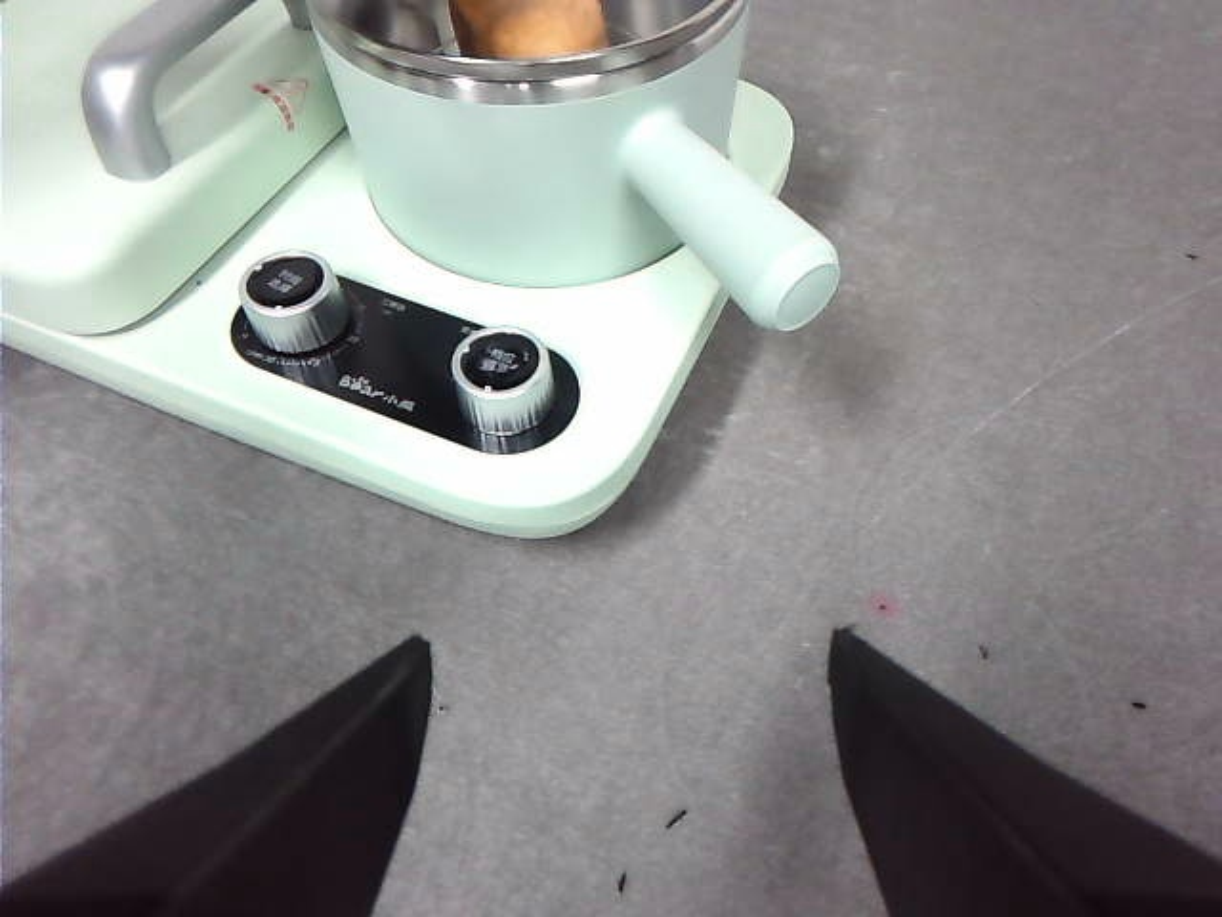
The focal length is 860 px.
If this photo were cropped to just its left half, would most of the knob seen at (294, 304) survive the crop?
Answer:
Yes.
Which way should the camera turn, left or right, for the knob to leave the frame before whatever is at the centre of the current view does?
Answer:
Right.
